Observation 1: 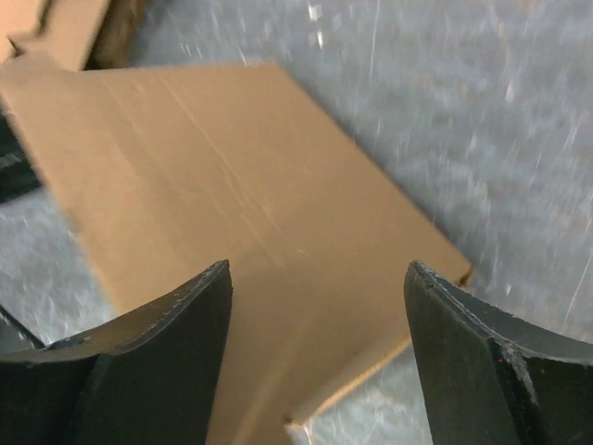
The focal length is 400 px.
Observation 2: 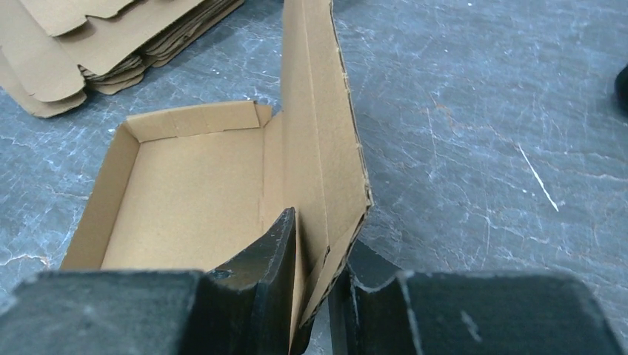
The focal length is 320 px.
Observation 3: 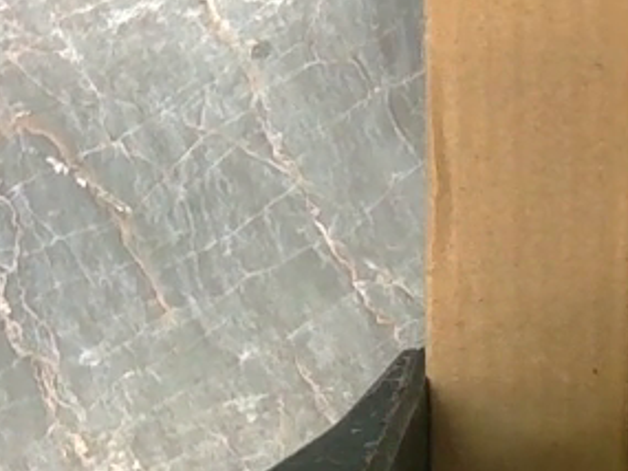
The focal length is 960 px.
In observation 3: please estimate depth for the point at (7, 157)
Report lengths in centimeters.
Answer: 28.2 centimeters.
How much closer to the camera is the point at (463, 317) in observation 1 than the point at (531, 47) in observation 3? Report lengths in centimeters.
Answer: 3.8 centimeters.
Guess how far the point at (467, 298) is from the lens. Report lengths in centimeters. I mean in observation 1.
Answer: 10.1 centimeters.
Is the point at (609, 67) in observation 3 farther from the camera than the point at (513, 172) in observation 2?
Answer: No.
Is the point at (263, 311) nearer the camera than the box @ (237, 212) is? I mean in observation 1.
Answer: Yes.
